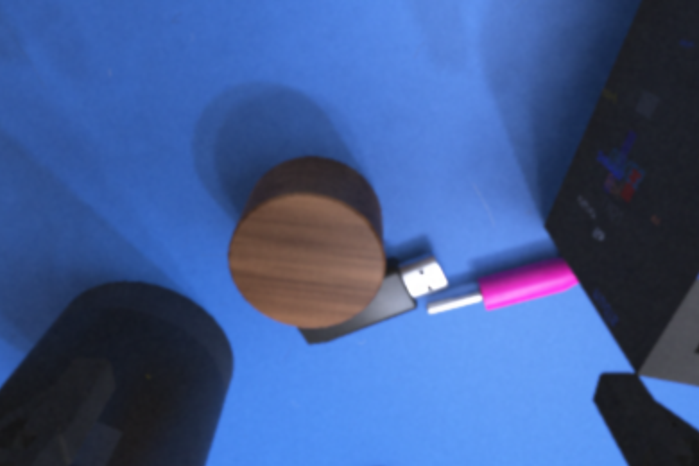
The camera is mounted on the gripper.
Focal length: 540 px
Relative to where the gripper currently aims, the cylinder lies 1.1 cm left and 1.1 cm up.
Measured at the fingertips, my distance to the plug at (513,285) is 7.6 cm.
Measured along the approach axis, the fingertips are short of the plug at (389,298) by 5.7 cm.
